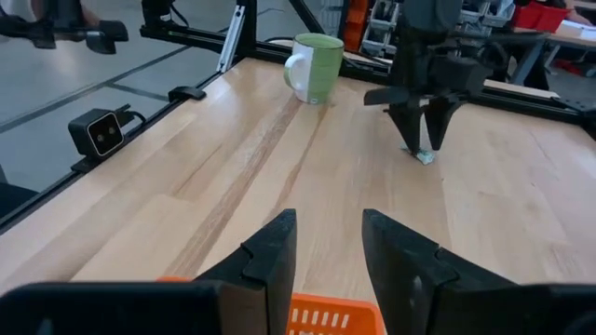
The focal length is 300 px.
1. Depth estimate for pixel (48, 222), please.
0.290 metres.
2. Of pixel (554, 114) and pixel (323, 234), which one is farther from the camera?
Pixel (554, 114).
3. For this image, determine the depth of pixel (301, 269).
0.281 metres.
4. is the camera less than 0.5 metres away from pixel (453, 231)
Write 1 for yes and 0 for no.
1
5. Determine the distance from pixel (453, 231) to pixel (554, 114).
0.471 metres.
